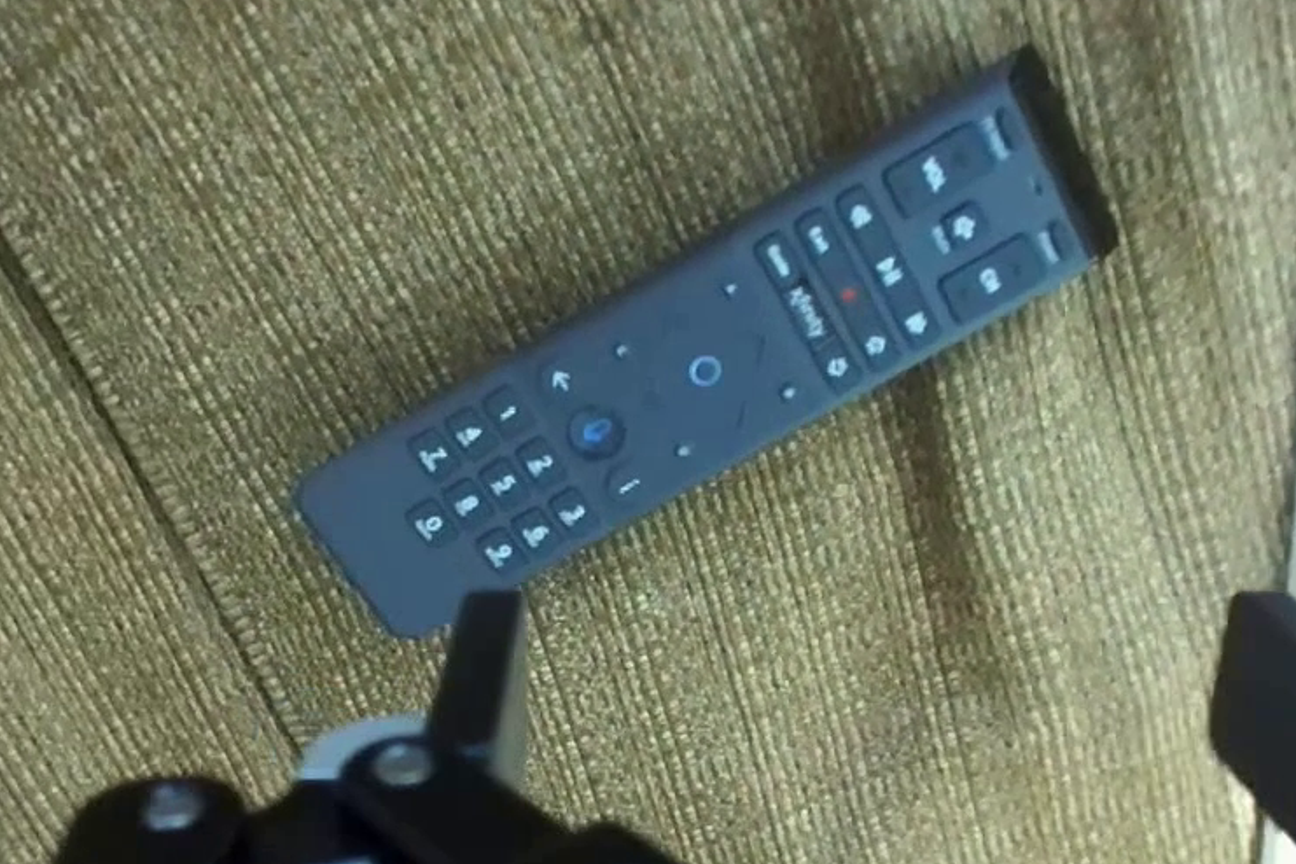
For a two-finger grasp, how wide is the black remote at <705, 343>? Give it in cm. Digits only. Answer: 4.4
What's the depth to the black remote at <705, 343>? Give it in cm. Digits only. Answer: 26.6
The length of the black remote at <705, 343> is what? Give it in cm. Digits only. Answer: 17.8
